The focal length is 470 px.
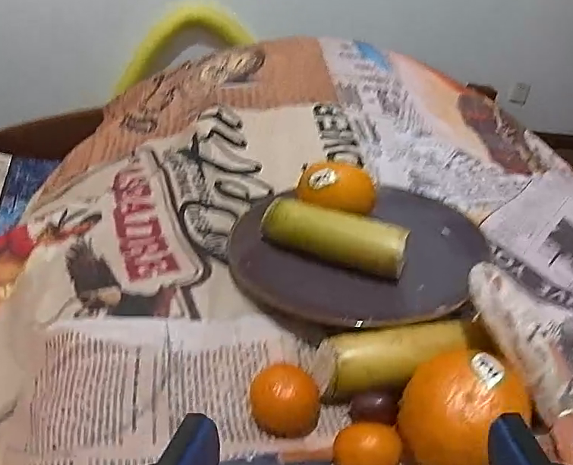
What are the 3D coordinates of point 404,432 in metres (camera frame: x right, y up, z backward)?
(0.055, -0.095, -0.203)

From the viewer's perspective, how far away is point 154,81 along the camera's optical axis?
739 millimetres

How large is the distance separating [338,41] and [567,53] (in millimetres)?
1448

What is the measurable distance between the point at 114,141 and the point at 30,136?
1.300 feet

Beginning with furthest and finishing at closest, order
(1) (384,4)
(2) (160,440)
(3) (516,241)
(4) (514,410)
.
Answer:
(1) (384,4)
(3) (516,241)
(2) (160,440)
(4) (514,410)

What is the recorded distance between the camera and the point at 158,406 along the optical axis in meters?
0.232

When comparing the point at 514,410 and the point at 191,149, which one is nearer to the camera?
the point at 514,410

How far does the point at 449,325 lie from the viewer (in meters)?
0.252

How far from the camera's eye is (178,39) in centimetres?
135.9

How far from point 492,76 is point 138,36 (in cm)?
129.0

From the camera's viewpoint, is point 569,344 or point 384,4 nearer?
point 569,344

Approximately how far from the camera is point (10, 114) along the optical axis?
54.30 inches

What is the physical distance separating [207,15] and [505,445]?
1459mm

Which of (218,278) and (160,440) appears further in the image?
(218,278)

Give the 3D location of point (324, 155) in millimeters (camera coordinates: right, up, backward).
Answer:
(38, 81, -486)

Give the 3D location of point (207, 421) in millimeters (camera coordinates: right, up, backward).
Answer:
(-20, -45, -107)

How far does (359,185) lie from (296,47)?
1.337 ft

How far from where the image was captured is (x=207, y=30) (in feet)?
4.472

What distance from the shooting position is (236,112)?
54.3 cm

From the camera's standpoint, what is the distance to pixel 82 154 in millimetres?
593

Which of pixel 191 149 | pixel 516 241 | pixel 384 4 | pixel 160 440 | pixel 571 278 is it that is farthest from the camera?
pixel 384 4

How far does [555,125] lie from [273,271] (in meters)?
2.002

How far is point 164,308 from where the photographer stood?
0.288 m
